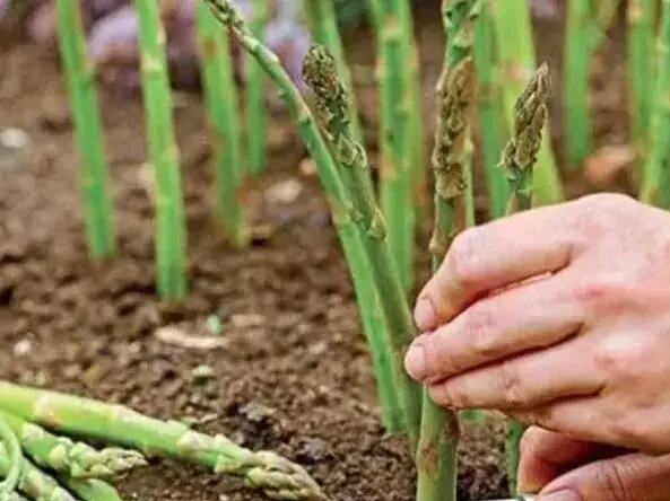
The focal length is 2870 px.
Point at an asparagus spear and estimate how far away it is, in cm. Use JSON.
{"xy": [521, 199], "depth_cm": 98.4}
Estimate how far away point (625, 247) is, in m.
0.92
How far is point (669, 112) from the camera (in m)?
1.25
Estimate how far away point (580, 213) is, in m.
0.93
